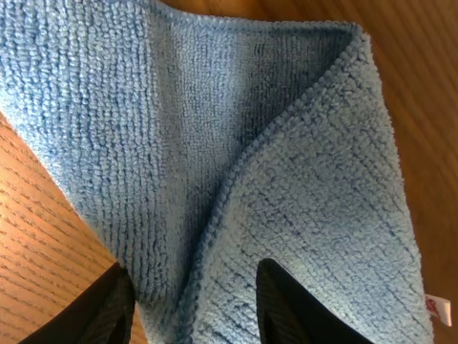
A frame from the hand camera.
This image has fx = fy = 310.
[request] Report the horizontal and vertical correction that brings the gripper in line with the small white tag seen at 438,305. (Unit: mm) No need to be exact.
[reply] Right: 148 mm, down: 78 mm
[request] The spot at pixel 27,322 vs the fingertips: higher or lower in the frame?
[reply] Lower
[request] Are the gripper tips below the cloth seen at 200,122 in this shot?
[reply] Yes
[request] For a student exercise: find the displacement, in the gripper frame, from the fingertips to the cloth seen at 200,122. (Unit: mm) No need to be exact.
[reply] Right: 3 mm, up: 41 mm, forward: 34 mm
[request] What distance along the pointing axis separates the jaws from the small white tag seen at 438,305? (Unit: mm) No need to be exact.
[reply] 63 mm
